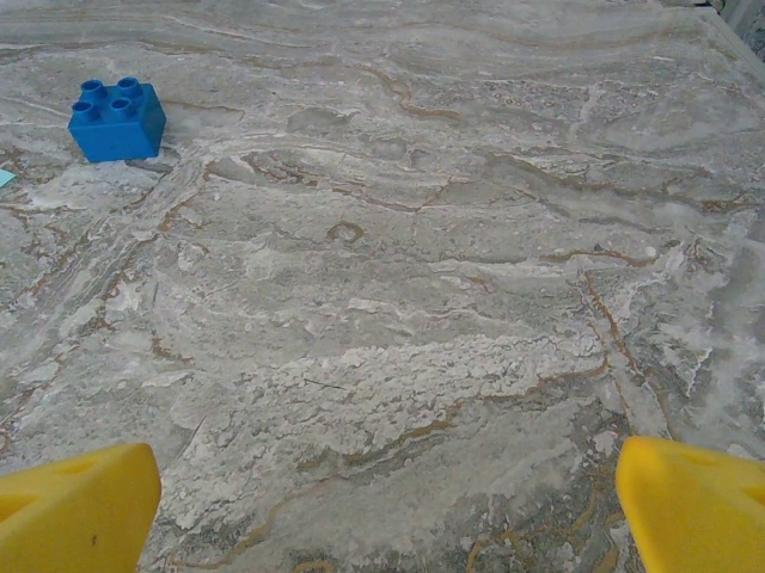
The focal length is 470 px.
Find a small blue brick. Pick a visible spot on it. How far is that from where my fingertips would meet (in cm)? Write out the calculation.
Where the fingertips would meet: pixel (389, 463), depth: about 9.3 cm
Small blue brick: pixel (116, 119), depth: about 20.5 cm
Ahead = object depth - fingertip depth = 20.5 - 9.3 = 11.2 cm
Right of the fingertips: about -12.0 cm
Down from the fingertips: about -11.0 cm
Distance = sqrt(ahead^2 + right^2 + down^2) = sqrt(11.2^2 + (-12.0)^2 + (-11.0)^2) = 19.8 cm
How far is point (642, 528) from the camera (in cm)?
8.7
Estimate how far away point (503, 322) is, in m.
0.169
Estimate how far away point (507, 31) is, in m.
0.290
